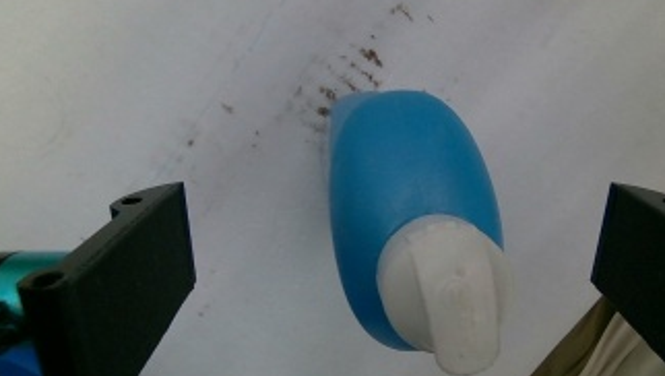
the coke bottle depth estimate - coke bottle not found
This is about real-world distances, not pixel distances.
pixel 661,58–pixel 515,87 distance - 102 mm
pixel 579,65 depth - 283 mm
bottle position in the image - 401,170
